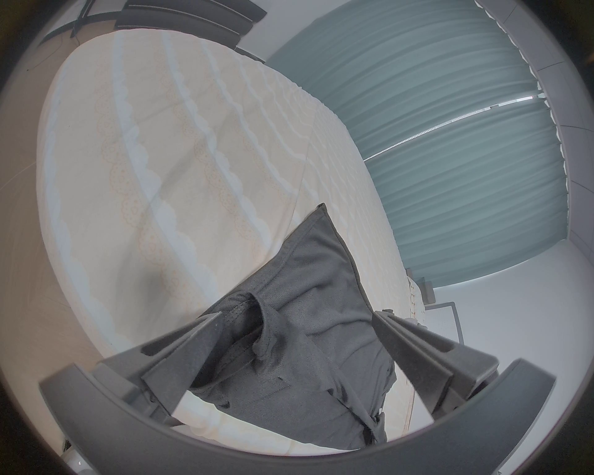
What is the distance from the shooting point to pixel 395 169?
1305mm

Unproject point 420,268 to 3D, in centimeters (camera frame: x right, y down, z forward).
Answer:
(147.4, 37.4, 158.5)

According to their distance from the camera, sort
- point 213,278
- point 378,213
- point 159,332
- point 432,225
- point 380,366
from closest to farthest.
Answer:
point 159,332 < point 213,278 < point 380,366 < point 378,213 < point 432,225

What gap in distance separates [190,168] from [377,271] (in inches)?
21.60

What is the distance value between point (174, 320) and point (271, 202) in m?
0.155

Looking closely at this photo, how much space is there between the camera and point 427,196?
125.9cm

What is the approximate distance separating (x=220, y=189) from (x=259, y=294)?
0.104 meters

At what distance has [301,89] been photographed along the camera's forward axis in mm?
472

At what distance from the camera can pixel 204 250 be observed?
116mm

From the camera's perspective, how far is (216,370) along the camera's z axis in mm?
86

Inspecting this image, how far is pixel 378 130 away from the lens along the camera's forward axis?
1.224m

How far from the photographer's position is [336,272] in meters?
0.249

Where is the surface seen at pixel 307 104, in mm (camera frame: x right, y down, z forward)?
(41, -465, 462)

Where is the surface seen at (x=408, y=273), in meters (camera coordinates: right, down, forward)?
(1.299, 0.421, 1.589)

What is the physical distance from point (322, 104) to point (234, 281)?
0.938 meters

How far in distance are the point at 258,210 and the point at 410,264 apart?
2.036 metres

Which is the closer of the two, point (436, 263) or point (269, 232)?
point (269, 232)

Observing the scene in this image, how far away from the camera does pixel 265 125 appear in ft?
0.773

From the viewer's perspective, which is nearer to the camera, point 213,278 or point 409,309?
point 213,278

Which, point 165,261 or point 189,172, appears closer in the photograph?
point 165,261

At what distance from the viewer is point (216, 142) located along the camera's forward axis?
0.488ft

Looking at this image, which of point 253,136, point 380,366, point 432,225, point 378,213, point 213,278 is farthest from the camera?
point 432,225

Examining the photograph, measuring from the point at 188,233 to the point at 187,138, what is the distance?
9.6 centimetres
